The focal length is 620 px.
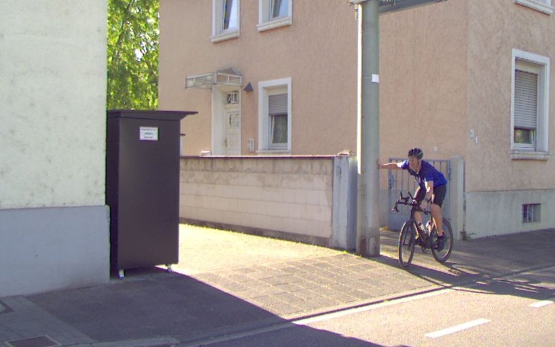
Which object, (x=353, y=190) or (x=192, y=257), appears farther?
(x=353, y=190)

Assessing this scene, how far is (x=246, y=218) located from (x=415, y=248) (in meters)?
3.70

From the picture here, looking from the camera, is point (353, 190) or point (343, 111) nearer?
point (353, 190)

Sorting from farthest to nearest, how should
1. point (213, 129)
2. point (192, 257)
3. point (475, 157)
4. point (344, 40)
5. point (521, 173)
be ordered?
point (213, 129)
point (344, 40)
point (521, 173)
point (475, 157)
point (192, 257)

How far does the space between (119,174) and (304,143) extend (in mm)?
8707

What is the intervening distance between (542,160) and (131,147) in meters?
10.3

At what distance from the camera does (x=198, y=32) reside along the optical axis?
19100 mm

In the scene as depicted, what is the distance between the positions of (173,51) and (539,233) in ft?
40.7

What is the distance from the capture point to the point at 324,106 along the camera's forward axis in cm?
1508

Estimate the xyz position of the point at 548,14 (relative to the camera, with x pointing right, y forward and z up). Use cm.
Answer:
(612, 1419, 346)

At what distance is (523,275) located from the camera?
884cm

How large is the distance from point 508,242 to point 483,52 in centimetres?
364

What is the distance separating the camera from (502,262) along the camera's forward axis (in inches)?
385

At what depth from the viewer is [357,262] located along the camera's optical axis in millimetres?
8948

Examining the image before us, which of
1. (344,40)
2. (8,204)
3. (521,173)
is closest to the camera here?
(8,204)

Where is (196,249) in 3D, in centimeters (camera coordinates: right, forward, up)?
(-126, 958, -113)

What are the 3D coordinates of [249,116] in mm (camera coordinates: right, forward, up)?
(-789, 17243, 1537)

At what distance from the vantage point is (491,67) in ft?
41.6

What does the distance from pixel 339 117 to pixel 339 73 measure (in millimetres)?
998

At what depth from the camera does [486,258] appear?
9981 millimetres

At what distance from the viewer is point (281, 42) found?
16.2m

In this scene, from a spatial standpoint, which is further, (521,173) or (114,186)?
(521,173)

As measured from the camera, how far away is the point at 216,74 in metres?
16.9
